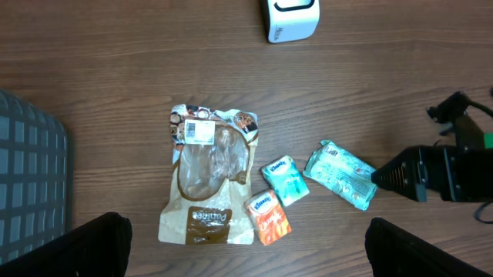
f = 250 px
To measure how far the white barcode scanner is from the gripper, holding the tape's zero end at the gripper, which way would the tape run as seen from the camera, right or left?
right
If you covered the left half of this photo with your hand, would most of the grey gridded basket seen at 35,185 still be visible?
no
